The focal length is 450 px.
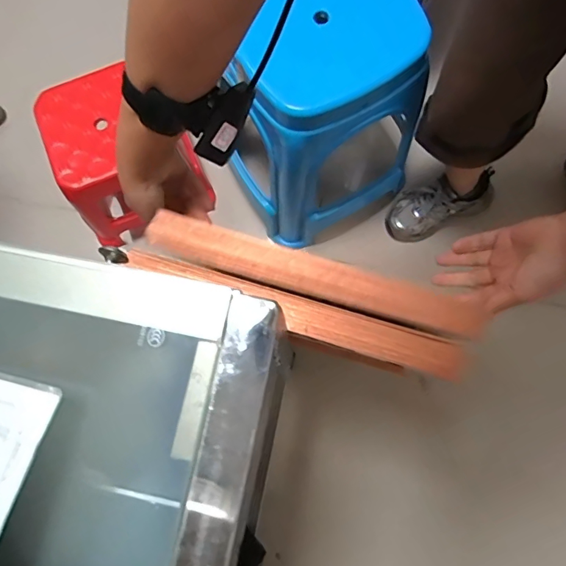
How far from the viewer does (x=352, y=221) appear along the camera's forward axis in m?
1.009

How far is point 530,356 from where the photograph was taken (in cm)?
141.2

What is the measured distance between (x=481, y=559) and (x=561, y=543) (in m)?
0.229

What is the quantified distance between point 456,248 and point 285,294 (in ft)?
0.623

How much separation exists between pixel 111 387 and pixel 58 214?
980 mm

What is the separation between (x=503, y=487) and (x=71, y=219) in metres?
1.531

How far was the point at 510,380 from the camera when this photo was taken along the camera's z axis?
56.06 inches

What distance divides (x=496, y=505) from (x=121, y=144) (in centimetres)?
156.4

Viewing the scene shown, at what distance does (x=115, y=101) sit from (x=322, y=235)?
0.500m

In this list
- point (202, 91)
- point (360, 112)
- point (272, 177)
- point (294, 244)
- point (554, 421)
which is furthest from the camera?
point (554, 421)

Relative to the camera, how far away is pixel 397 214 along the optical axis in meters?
0.983

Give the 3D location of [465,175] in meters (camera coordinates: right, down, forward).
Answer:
(0.370, -0.218, 0.908)

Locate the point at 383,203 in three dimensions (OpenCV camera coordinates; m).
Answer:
(0.227, -0.180, 1.009)

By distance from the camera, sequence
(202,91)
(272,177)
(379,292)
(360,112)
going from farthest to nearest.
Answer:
(272,177) → (360,112) → (379,292) → (202,91)

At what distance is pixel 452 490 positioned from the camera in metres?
1.460

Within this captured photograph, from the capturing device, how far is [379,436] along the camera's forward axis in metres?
1.533

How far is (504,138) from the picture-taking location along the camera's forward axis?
2.340 feet

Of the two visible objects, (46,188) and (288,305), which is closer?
(288,305)

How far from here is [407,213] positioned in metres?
0.973

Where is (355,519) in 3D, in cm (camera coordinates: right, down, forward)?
(23.1, 75.7, 142.7)

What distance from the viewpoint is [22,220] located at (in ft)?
3.569

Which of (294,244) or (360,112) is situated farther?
(294,244)
